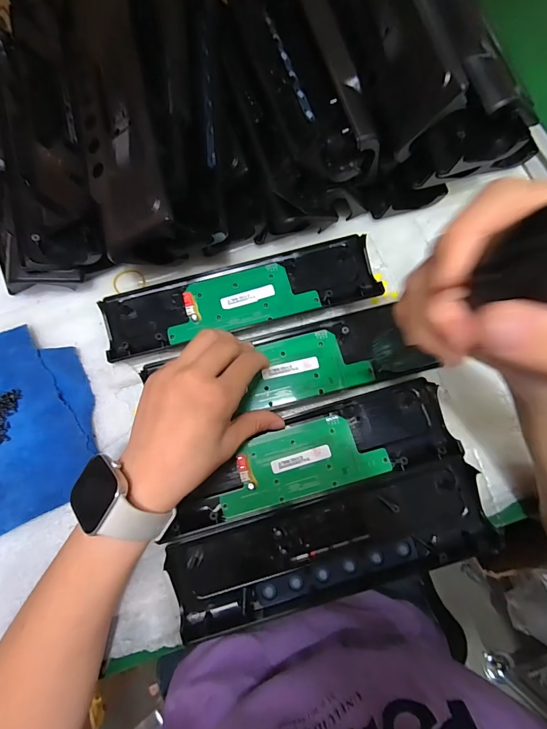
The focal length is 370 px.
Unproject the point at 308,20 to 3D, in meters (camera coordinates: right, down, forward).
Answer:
(0.026, -0.283, 0.305)

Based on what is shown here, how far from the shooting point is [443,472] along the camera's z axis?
31.0 centimetres

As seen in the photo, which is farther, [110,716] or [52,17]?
[110,716]

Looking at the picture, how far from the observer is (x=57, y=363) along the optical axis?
0.32 metres

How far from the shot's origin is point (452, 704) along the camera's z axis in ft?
0.76

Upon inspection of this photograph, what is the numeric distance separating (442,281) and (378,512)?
0.706 feet

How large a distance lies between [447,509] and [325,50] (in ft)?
1.25

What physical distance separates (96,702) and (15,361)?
30.47 inches

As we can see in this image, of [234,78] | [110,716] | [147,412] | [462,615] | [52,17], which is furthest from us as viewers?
[462,615]

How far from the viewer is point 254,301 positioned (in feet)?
1.09

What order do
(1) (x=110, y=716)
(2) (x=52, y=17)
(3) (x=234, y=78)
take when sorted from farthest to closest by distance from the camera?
(1) (x=110, y=716)
(2) (x=52, y=17)
(3) (x=234, y=78)

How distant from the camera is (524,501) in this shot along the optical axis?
31.7cm

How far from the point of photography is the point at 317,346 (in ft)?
1.06

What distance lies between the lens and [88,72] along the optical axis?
0.933 feet

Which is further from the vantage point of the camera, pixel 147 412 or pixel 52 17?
pixel 52 17

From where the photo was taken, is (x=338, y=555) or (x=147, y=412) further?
(x=338, y=555)

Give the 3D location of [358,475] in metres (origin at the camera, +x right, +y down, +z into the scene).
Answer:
(0.065, 0.088, 0.299)

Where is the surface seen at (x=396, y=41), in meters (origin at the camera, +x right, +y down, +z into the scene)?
(0.093, -0.250, 0.292)

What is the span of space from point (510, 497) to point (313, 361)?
19.2cm

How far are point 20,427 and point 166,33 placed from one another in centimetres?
33.3

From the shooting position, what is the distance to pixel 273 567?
0.951 ft

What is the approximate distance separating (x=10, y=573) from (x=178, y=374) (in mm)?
227

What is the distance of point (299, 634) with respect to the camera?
0.36m
